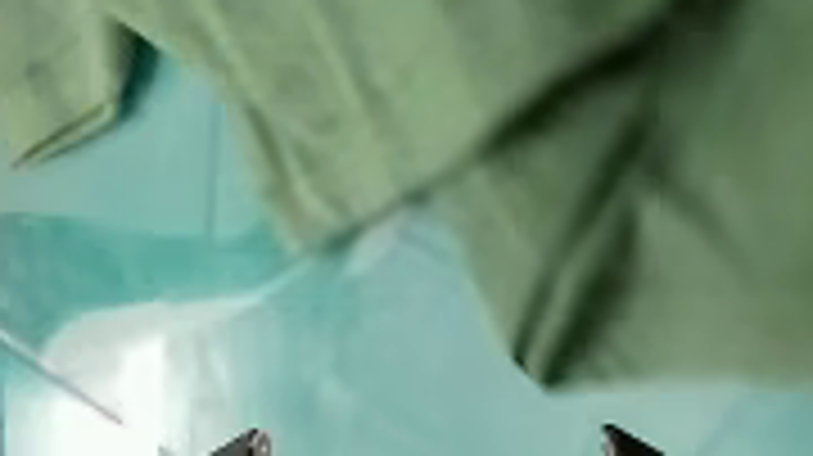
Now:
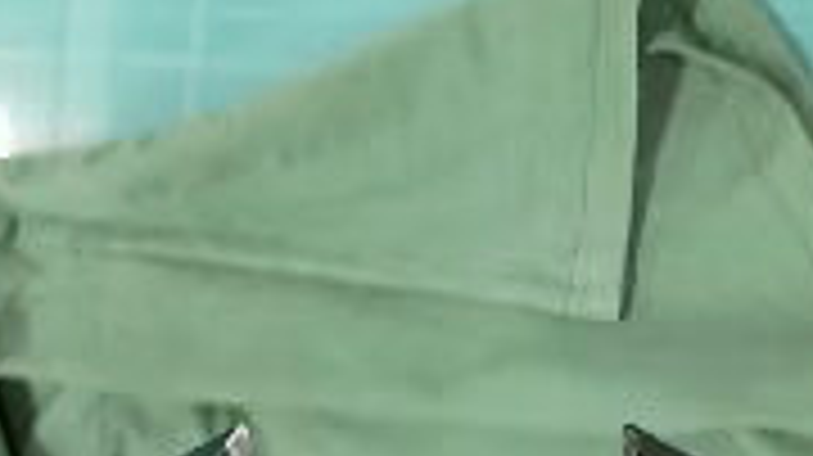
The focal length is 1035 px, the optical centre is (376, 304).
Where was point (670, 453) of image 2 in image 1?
on the gripper
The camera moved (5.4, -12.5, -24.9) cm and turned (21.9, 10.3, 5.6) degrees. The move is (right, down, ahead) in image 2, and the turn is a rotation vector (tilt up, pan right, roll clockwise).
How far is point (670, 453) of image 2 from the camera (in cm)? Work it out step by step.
In image 1: it moves with the camera, so can't triangulate
Estimated depth ≈ 15.8 cm
